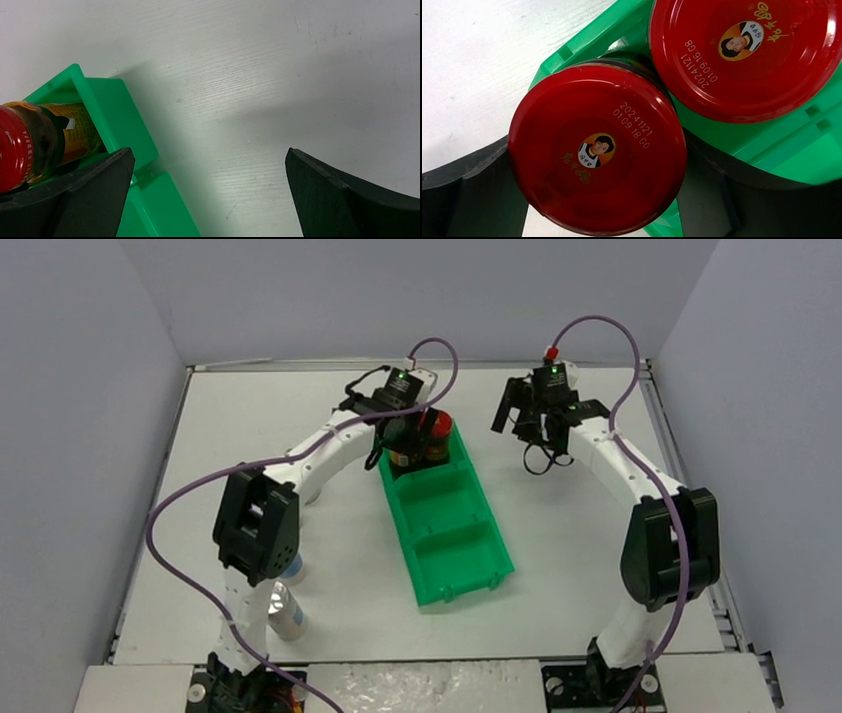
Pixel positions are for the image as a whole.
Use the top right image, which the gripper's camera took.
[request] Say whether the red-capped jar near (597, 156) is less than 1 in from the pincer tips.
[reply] no
